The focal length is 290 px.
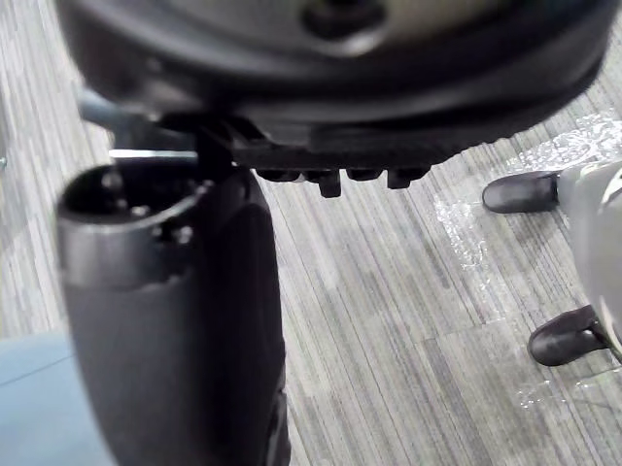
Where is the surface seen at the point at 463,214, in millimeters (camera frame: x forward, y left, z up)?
(563, -275, 48)

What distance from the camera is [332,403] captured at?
2.038ft

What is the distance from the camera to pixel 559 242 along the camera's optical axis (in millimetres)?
522

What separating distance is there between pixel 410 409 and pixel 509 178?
479 mm

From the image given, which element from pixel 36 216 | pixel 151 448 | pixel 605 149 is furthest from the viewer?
pixel 36 216

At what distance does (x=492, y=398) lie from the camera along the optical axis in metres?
0.55

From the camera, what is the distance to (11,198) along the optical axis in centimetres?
87.0

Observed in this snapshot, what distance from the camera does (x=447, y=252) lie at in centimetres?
56.9

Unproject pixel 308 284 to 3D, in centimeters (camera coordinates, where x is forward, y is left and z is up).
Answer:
(64.0, 2.2, -10.0)

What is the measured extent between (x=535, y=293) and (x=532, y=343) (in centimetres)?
8.8

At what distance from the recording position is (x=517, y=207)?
52.9cm

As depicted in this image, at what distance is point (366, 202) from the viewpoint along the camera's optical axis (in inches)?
23.79

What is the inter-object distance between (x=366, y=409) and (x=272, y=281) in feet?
2.13

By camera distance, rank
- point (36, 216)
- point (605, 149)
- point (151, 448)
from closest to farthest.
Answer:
point (151, 448), point (605, 149), point (36, 216)

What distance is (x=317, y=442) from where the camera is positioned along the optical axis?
2.061 ft

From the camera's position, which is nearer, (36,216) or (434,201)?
(434,201)

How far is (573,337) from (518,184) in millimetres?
269

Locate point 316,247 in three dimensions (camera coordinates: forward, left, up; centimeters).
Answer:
(63.4, 0.5, -1.7)

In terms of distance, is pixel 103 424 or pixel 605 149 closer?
pixel 103 424

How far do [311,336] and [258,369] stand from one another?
0.61 m

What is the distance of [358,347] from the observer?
61.6 centimetres

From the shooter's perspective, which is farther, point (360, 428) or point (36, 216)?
point (36, 216)

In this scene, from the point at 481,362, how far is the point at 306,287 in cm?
36.5
